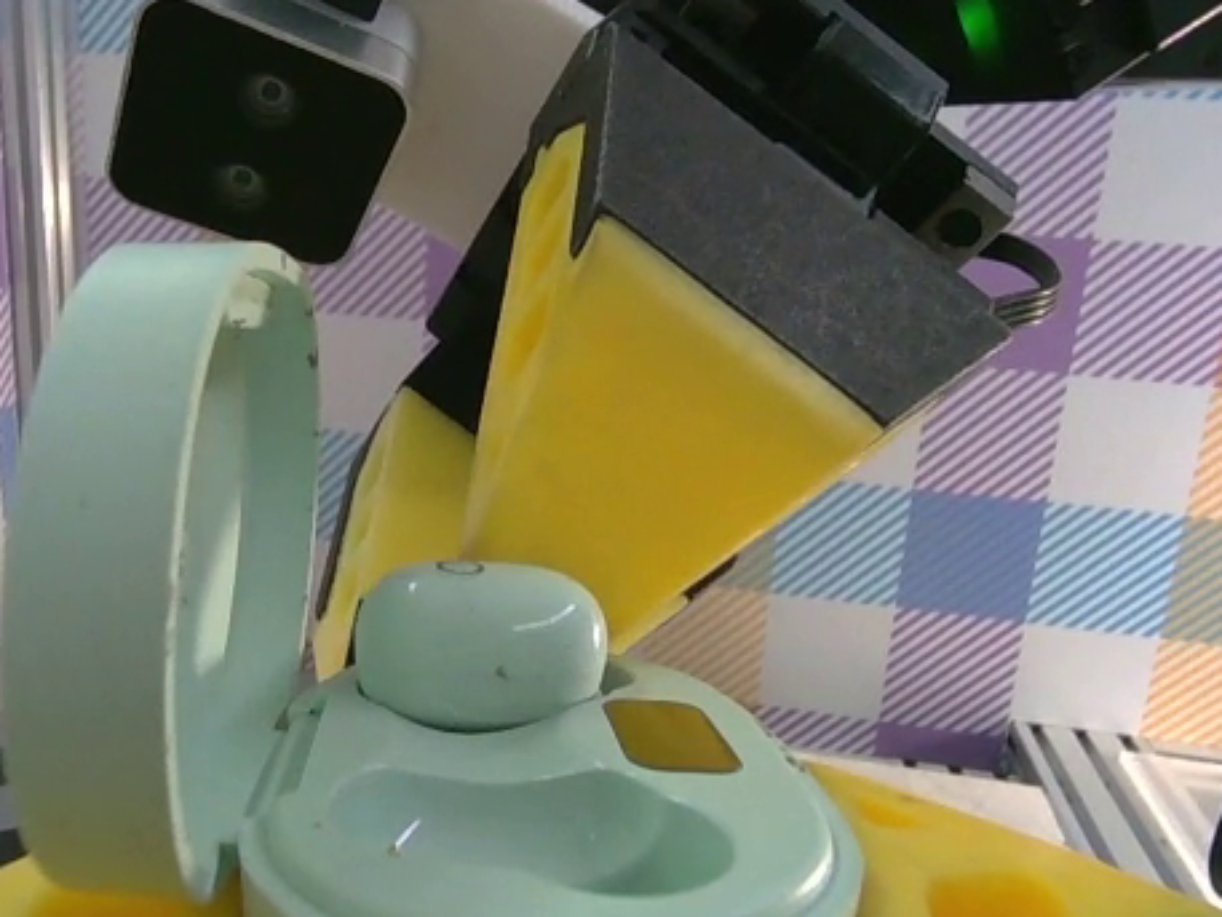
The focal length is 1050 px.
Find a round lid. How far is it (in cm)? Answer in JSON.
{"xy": [167, 466], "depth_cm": 5.4}
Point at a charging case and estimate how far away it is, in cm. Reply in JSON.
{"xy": [565, 840], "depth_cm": 6.5}
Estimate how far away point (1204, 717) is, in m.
0.718
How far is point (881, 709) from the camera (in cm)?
75.8
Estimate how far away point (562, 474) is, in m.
0.099
